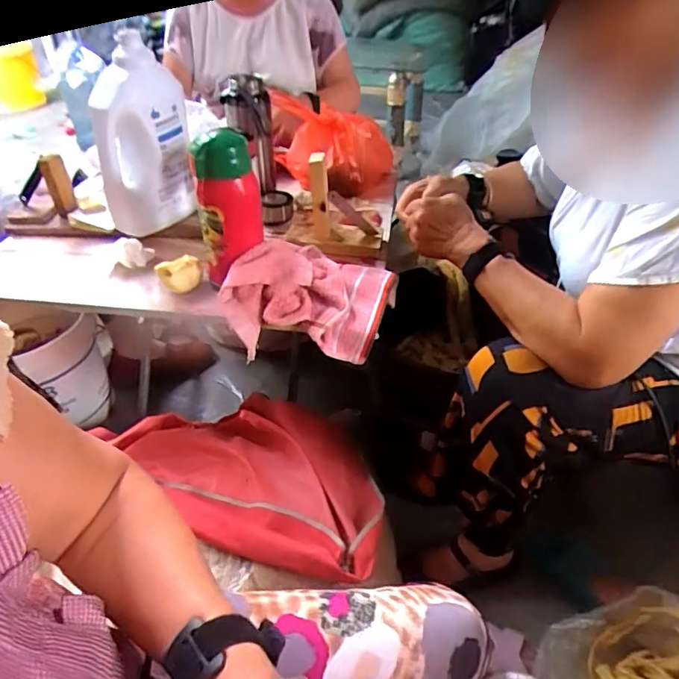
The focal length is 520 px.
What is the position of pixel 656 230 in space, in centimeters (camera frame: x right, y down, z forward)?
(33.2, -11.3, 54.2)

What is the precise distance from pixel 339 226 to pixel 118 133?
0.35m

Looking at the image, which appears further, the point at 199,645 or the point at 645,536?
the point at 645,536

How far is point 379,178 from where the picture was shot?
1.05m

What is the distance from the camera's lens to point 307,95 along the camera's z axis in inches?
47.33

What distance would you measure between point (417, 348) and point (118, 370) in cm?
70.1

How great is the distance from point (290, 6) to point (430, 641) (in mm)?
1203

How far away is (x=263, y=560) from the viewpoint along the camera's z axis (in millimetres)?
658

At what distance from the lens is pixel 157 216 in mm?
812

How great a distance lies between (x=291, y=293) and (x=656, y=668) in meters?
0.73

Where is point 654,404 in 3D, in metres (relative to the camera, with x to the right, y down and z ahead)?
(0.400, 0.082, 0.659)

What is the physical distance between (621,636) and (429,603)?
49.7 centimetres

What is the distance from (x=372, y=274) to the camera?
735 millimetres

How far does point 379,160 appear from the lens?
0.99 meters

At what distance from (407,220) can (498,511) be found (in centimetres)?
43.3

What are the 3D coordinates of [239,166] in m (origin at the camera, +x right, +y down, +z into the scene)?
(-0.121, -0.210, 0.630)

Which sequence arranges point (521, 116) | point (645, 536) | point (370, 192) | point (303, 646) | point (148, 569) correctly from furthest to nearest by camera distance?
point (521, 116)
point (370, 192)
point (645, 536)
point (303, 646)
point (148, 569)

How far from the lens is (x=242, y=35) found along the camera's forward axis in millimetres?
1175

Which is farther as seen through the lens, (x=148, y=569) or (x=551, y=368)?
(x=551, y=368)

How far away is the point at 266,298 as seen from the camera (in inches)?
26.37

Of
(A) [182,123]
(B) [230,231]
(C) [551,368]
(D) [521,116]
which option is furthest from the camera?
(D) [521,116]

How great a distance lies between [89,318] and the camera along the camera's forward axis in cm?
113.5

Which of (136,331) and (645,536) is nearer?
(645,536)
